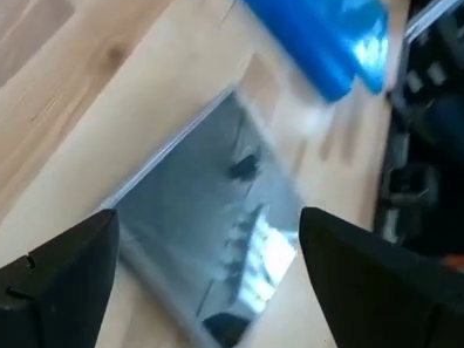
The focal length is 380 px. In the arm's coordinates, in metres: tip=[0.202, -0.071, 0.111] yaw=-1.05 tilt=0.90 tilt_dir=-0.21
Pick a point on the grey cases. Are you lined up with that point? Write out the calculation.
Grey cases: at (210, 227)
Spot straight below the gripper: (47, 245)
Offset right in the picture ≈ 0.116 m
Offset up in the picture ≈ 0.017 m
Picture right, in the arm's axes = (cos(yaw), sin(yaw)) = (cos(-1.05), sin(-1.05)) = (0.498, -0.867)
Picture up, in the arm's axes = (-sin(yaw), cos(yaw)) = (0.867, 0.498)
Move = offset right × picture right + offset up × picture up = 0.116 × (0.498, -0.867) + 0.017 × (0.867, 0.498) = (0.073, -0.092) m
Target = tip + move = (0.202, -0.071) + (0.073, -0.092) = (0.275, -0.163) m
Length of the move = √(0.073² + (-0.092)²) = 0.117 m
Lined up (within 0.02 m)? 0.117 ≥ 0.02, so no
